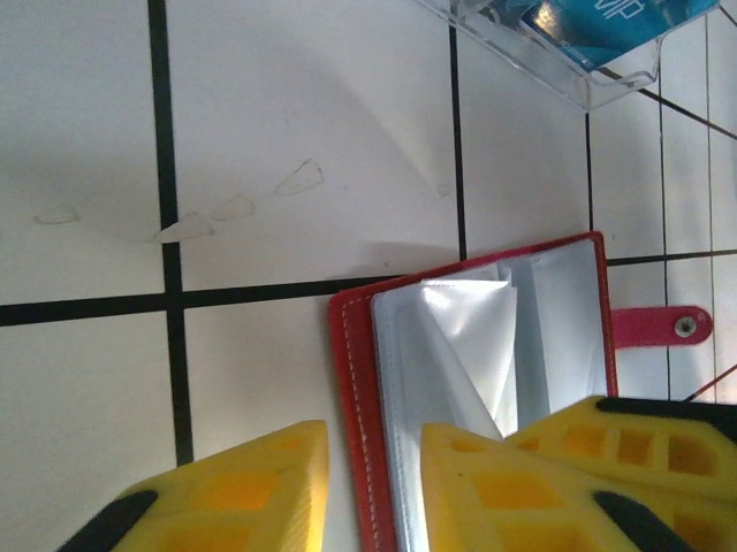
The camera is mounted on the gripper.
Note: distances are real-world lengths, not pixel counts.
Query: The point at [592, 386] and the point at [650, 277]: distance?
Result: around 4.2 inches
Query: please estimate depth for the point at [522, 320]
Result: around 6.7 inches
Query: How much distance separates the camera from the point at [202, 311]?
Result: around 4.1 inches
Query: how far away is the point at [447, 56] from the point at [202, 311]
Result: around 4.7 inches
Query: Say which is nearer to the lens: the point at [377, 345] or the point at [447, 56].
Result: the point at [377, 345]
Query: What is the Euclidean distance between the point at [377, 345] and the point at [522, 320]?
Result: around 2.8 inches
